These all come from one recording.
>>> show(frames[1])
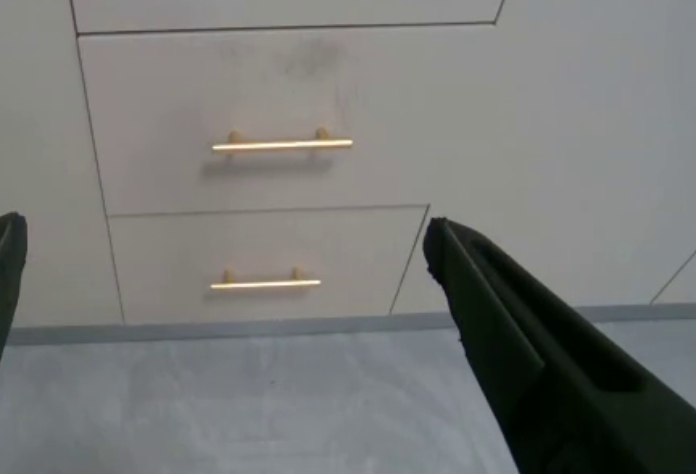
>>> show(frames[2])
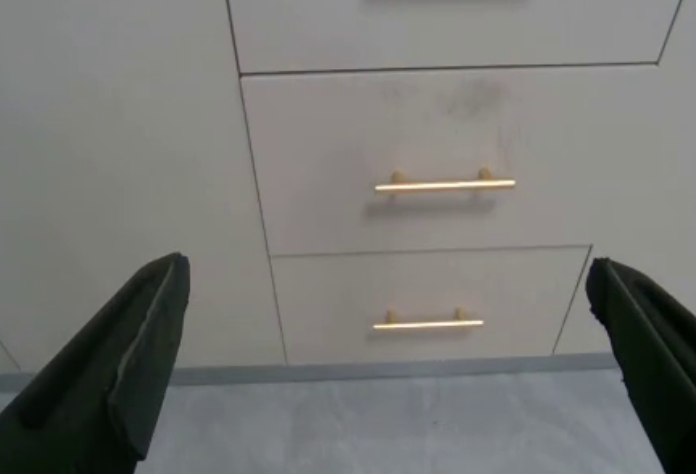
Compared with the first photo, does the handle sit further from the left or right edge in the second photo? Left.
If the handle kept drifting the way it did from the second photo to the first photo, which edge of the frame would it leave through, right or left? Left.
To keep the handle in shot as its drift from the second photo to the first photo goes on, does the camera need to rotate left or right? Left.
